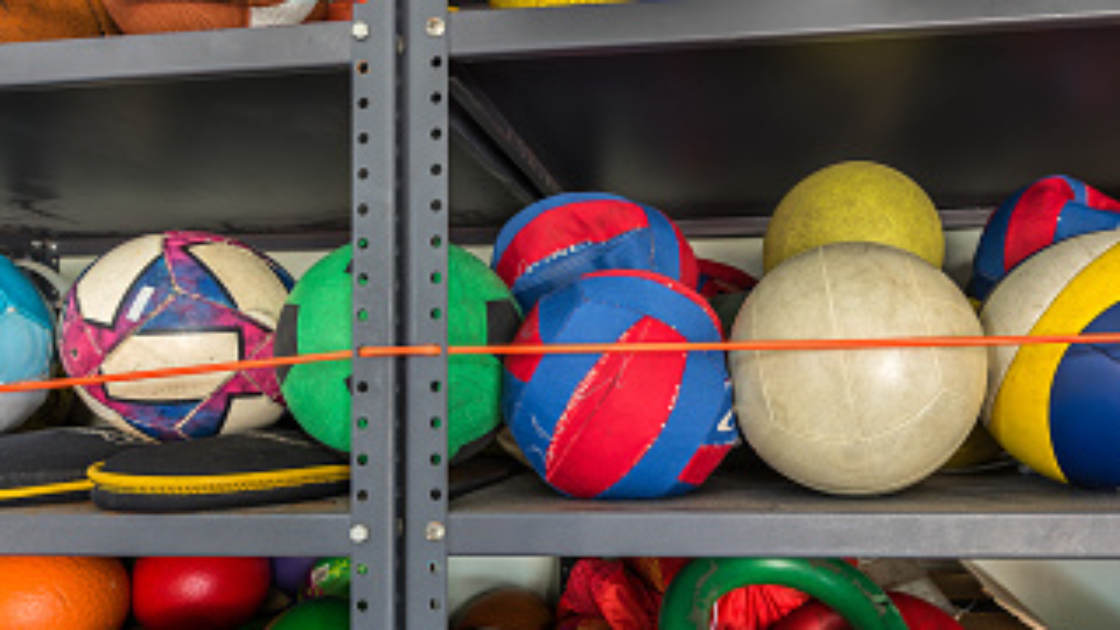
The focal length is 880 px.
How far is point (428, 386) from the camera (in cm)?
62.5
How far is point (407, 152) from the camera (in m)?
0.637
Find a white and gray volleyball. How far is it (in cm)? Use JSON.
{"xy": [855, 386], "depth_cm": 61.4}
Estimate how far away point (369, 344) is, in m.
0.620
